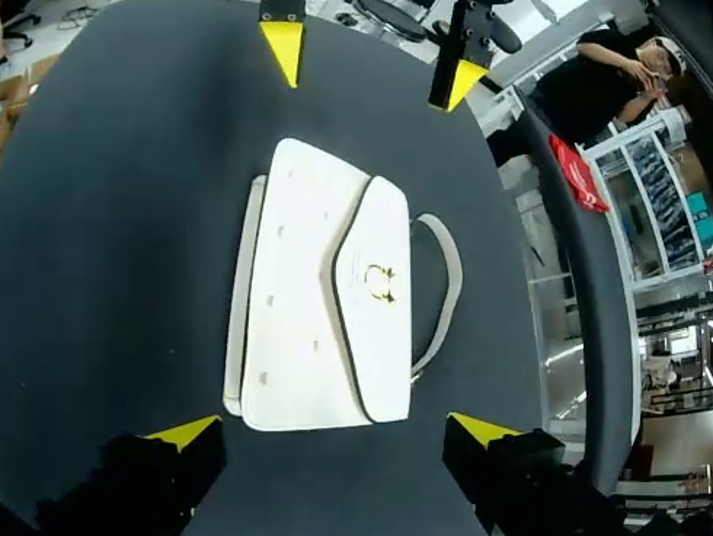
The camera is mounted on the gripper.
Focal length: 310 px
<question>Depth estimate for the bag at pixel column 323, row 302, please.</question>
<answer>0.193 metres.</answer>
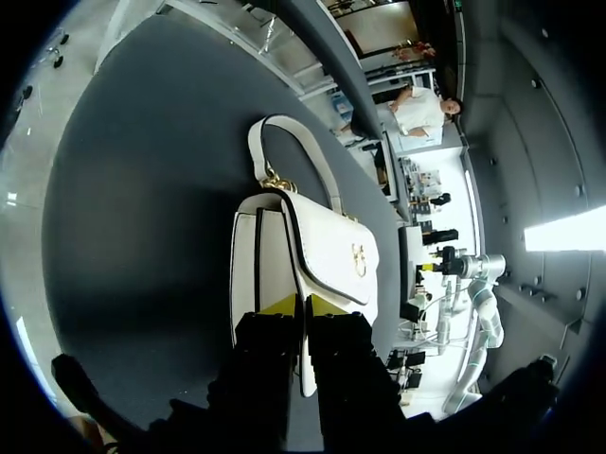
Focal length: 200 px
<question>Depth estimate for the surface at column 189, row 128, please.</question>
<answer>0.120 metres.</answer>
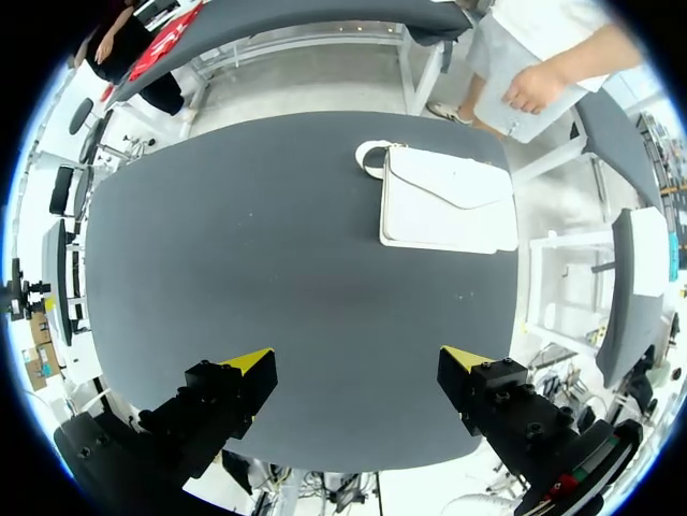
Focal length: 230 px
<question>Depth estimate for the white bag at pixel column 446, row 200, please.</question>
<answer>0.256 metres.</answer>
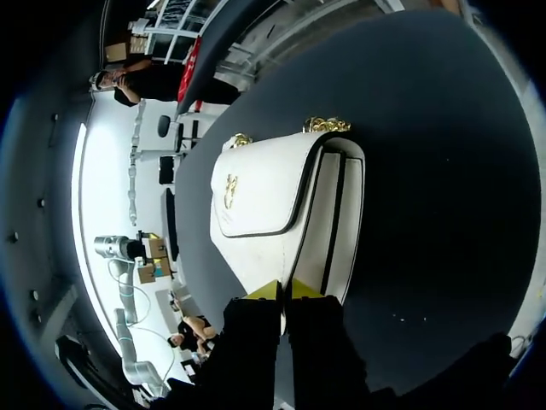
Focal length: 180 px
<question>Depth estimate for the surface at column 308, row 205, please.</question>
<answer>0.105 metres.</answer>
